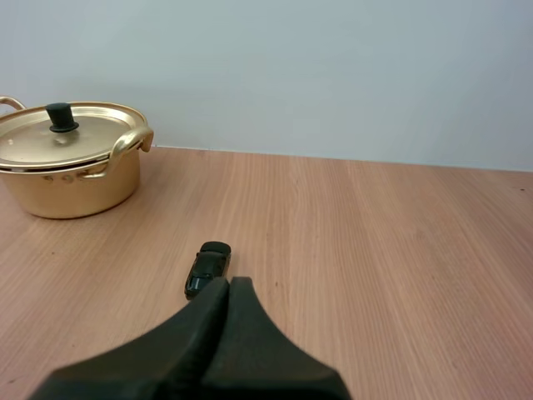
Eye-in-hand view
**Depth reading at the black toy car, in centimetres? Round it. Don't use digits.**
Twenty-eight centimetres.

